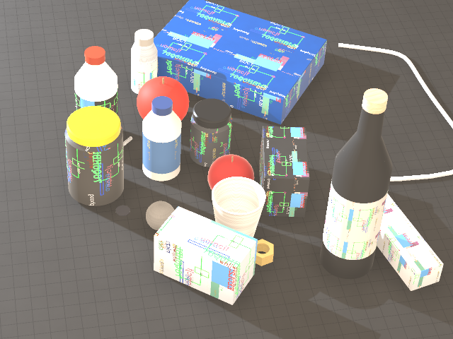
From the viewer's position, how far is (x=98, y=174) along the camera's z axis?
1.609 m

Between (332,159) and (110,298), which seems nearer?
(110,298)

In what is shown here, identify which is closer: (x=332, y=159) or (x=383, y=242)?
(x=383, y=242)

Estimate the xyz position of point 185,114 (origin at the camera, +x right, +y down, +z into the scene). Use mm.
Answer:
(-64, -88, 1779)

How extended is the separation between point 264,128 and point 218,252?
0.259 metres

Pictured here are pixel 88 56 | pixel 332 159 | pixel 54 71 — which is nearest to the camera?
pixel 88 56

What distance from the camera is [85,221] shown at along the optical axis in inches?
64.44

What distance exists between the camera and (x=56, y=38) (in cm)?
195.3

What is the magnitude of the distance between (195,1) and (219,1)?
0.102 m

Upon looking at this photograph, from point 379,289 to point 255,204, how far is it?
8.37 inches

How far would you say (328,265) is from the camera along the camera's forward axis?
1.581 m

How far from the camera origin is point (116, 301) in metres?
1.530

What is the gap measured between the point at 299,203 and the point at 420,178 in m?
0.213

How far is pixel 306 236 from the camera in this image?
1.637m

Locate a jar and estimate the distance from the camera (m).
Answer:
(95,155), 1.584 m

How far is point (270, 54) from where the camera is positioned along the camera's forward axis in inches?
73.34

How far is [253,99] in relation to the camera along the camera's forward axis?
1.808 m

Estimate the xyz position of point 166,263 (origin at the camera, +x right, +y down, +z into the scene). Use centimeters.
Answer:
(-8.2, 13.0, 155.0)
